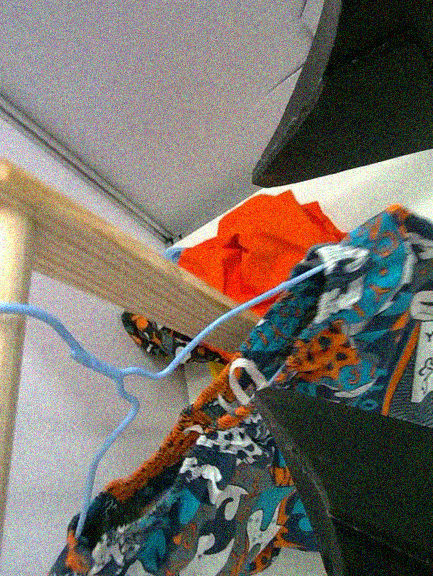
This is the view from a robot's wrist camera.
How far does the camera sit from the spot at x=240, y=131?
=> 82.7 cm
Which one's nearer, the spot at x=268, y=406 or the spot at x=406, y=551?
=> the spot at x=406, y=551
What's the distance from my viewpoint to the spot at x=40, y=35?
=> 60.5 cm
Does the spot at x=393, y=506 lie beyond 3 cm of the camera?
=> yes
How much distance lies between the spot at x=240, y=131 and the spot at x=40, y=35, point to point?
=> 42.6 cm
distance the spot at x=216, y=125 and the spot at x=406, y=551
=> 84.3 cm
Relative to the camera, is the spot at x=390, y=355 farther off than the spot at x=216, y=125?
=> no
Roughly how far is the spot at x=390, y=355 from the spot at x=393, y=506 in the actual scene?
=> 27.8 cm
